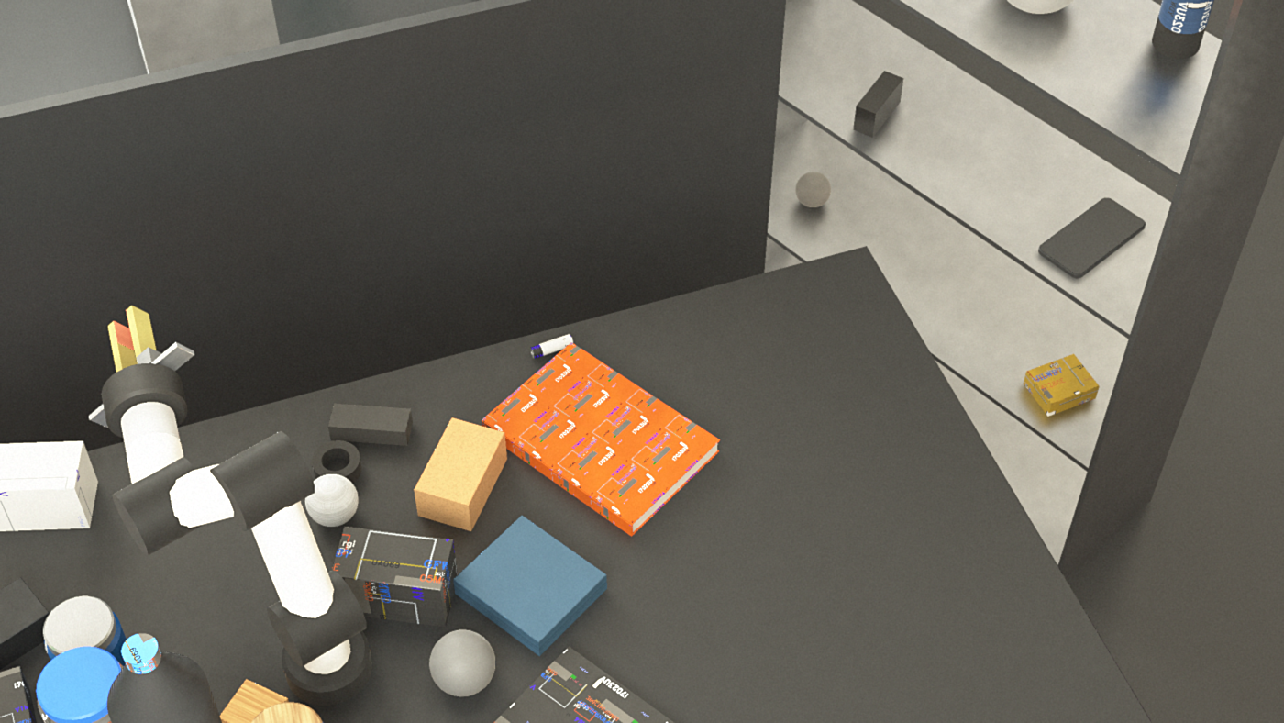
Prompt: please estimate depth for the jar at column 77, row 686
(in m)
Response: 1.74

Prompt: If you stretched a string from the box at column 460, row 474 straight to the surface at column 92, row 718, how long would it be (m)?
Response: 0.47

Prompt: Find the depth of the surface at column 268, row 717. (in m)
Response: 1.72

Prompt: How far from the camera would you say the box at column 460, row 474 is (m)?
Response: 2.01

Prompt: Camera-to-surface at column 92, row 718 range (m)?
Response: 1.72

